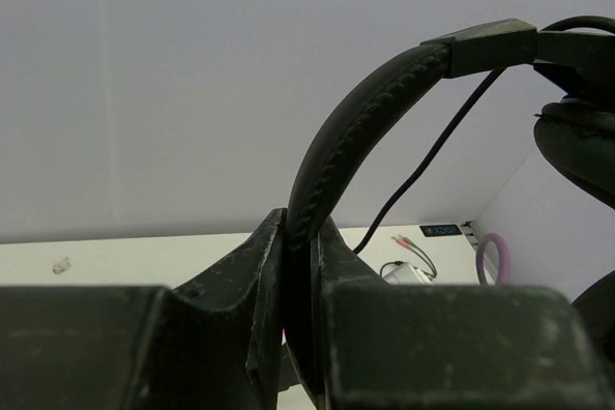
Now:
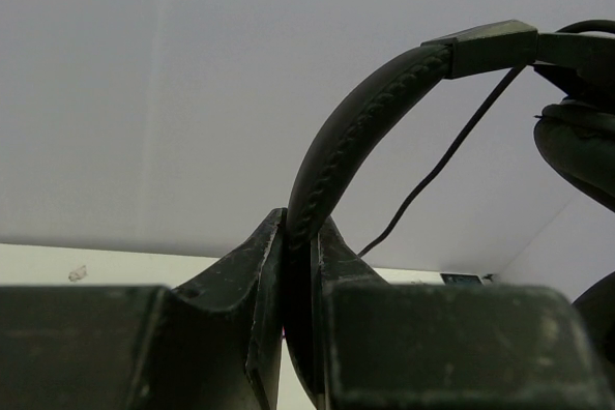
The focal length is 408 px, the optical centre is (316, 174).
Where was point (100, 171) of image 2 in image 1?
[68, 163]
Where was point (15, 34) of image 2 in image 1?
out of view
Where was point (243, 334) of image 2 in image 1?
on the gripper
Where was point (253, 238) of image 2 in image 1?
on the gripper
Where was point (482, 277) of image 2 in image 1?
[461, 225]
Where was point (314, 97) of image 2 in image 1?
[272, 69]
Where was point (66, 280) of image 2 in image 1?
[51, 273]
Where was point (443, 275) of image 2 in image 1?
[422, 228]
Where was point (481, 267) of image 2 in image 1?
[459, 217]
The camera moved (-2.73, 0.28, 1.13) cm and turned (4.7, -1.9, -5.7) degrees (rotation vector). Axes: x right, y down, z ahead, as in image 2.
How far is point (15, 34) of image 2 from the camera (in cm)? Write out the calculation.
Same point in image 1: out of view, so can't triangulate
Depth ≈ 45.4 cm
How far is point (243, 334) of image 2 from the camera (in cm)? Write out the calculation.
Same point in image 1: it moves with the camera, so can't triangulate
Depth ≈ 5.6 cm
